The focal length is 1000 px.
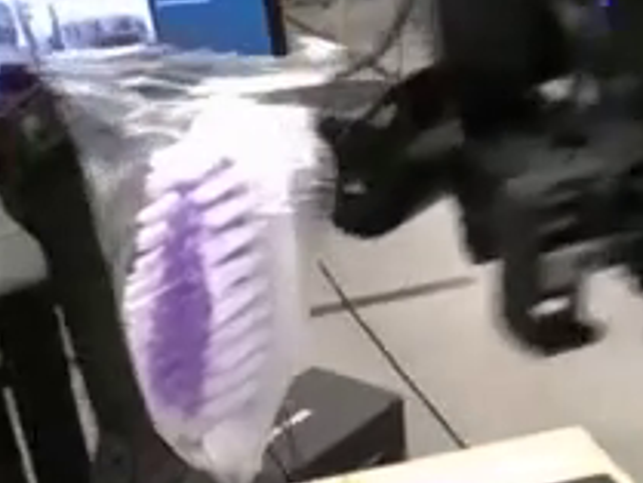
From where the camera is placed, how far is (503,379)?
9.204 ft

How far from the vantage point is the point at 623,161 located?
0.36 metres

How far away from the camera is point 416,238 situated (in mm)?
3824

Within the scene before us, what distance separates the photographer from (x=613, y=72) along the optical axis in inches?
14.41

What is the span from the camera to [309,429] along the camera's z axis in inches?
82.82

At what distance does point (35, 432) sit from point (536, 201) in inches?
37.81

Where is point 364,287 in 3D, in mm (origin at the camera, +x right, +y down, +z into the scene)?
(131, 160, 3458)

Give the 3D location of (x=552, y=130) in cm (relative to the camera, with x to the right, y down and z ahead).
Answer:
(8.3, -4.0, 39.7)

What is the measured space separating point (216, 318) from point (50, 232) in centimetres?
54.5

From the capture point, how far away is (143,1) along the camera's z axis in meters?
1.13

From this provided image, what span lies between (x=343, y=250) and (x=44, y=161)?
3.22 m

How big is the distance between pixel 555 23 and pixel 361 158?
97 mm

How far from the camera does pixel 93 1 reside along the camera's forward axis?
118.6cm

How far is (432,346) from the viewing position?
301.4cm

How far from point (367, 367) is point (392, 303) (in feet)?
1.37

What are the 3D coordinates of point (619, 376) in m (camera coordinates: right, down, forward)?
(0.762, 0.361, 2.763)

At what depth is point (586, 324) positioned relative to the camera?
0.33 m

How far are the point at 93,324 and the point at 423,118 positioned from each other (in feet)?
1.01
